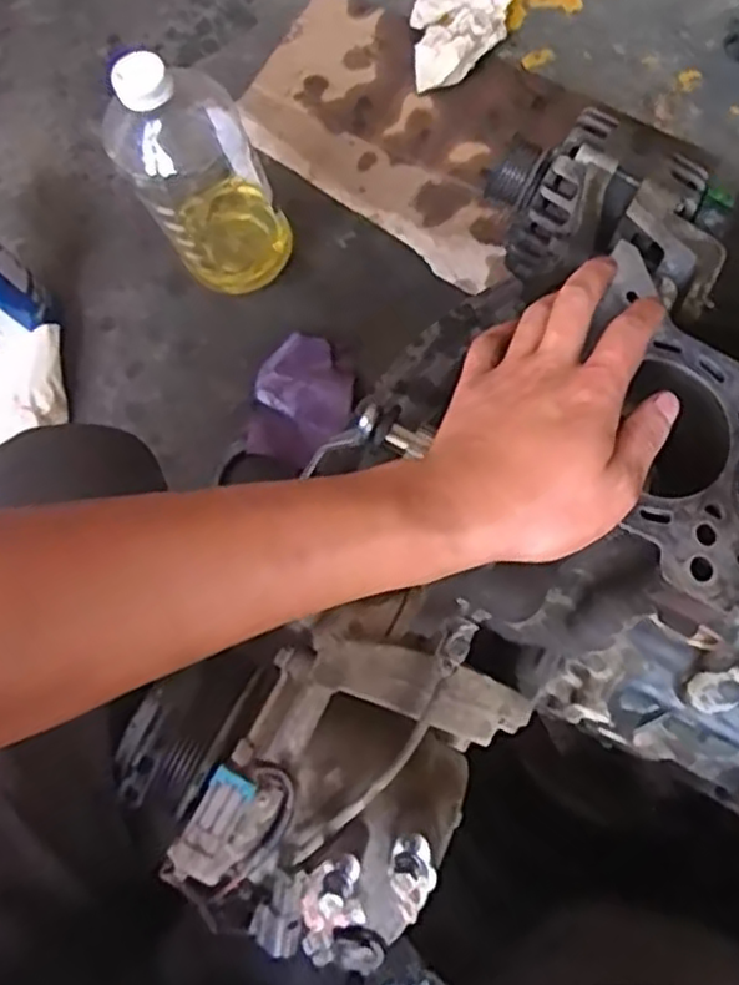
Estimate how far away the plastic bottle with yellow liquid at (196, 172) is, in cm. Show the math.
Edge pixels: (119, 55), (274, 281)
Physical size ≈ 24.2 cm
Size in the image = √((274 - 119)² + (281 - 55)²) = 274 px
Focal length ≈ 830 px
Depth = focal length × physical size / size in the image = 830 × 24.2 / 274 = 73.3 cm
